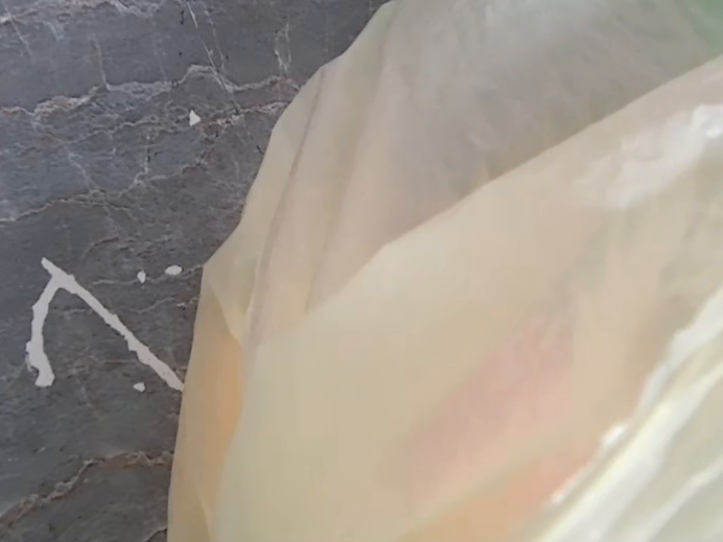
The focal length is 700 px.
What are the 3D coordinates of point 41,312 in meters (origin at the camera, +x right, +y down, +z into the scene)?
(-0.070, 0.008, 0.146)

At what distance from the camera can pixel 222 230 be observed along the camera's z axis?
16.4 cm

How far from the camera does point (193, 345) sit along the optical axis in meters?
0.159

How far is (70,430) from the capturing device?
0.146 meters

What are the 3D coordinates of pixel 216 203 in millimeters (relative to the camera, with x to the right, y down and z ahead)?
(-35, -16, 165)

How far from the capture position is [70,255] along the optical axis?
15.0 cm

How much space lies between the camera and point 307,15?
0.180 metres

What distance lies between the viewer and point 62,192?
5.94 inches

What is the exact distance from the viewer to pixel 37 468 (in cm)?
14.3

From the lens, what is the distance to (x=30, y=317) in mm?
145

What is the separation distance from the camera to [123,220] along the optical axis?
15.6cm
